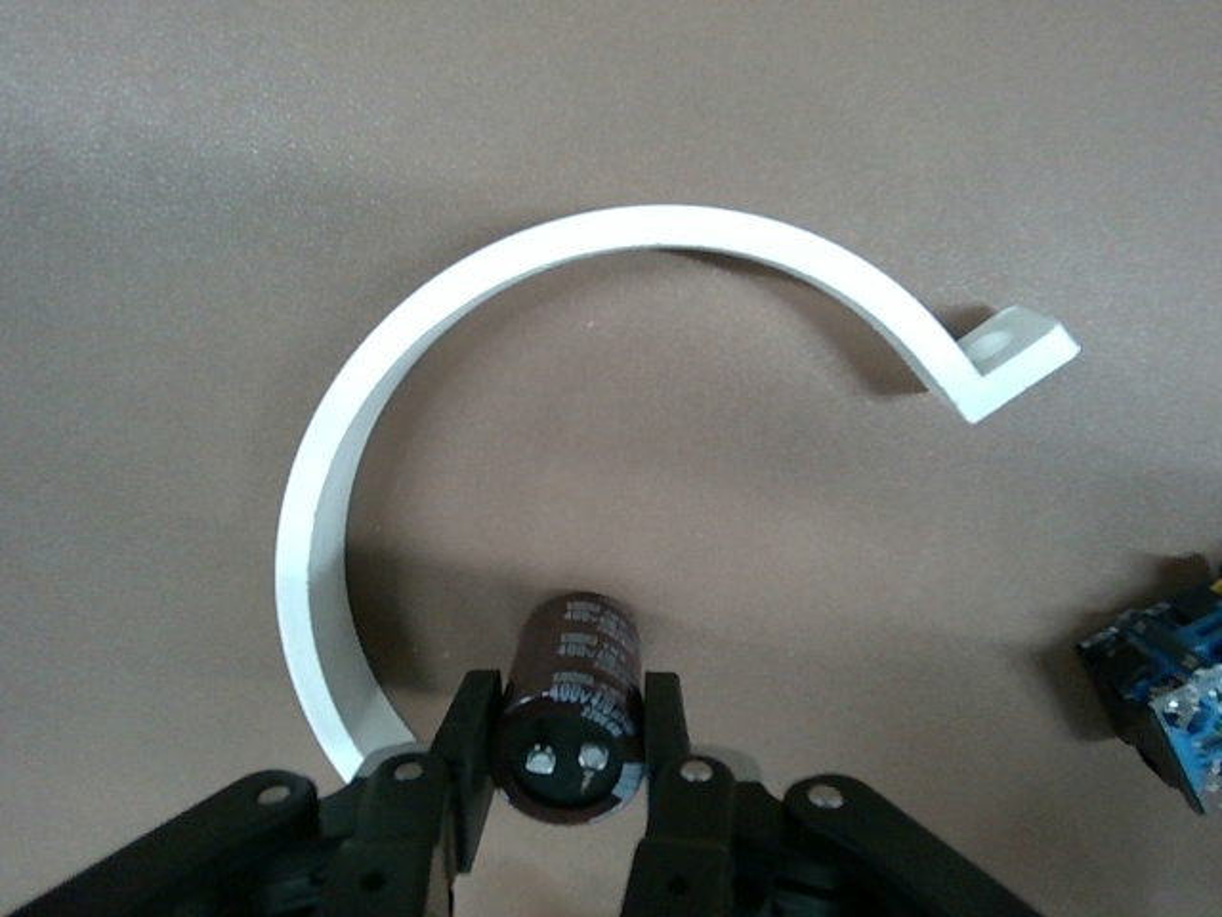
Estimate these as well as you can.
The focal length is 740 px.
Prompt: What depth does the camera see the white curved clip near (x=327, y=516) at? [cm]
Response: 15.2 centimeters

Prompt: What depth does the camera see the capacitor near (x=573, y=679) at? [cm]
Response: 14.0 centimeters

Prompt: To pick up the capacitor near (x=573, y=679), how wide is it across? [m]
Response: 0.027 meters

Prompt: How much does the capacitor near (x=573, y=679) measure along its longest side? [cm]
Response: 5.0 centimeters

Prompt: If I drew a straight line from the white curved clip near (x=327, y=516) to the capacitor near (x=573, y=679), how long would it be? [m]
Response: 0.061 meters

